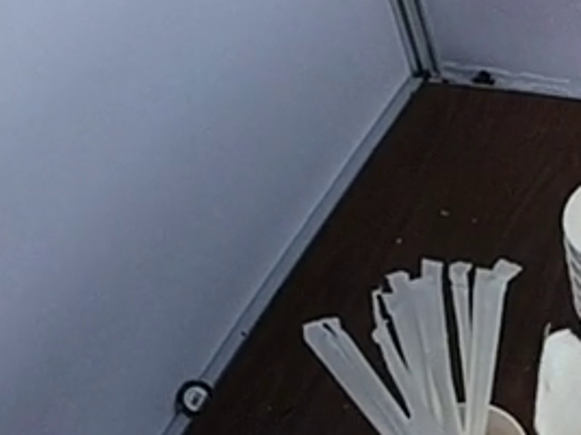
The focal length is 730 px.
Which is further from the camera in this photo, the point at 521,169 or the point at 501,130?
the point at 501,130

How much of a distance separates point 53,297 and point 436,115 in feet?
1.710

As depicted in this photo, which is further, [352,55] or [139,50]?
[352,55]

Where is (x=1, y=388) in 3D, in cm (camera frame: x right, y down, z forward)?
(-24.2, 13.7, 56.3)

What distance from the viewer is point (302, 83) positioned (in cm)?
81.1

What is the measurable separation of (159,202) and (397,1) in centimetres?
45.5

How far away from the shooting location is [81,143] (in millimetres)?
596

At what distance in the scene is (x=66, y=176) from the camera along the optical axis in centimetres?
58.8

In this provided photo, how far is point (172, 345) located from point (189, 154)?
18.9 centimetres

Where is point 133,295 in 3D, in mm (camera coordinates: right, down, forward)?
(-147, 71, 668)

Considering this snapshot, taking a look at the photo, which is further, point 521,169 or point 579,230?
point 521,169

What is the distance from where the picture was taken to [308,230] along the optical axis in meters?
0.845

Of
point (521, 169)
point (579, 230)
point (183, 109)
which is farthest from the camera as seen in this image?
point (521, 169)

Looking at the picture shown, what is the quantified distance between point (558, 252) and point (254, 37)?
1.236ft

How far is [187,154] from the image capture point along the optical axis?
69.5cm

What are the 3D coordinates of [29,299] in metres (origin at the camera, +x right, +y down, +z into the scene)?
(-0.217, 0.065, 0.576)

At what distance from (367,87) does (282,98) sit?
168 mm

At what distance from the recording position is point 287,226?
32.90 inches

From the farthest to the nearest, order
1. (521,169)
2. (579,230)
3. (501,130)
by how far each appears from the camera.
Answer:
1. (501,130)
2. (521,169)
3. (579,230)

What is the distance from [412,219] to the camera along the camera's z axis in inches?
30.86

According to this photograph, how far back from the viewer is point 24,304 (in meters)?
0.573

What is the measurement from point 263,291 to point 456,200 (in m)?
0.235

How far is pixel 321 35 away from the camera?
2.700 feet
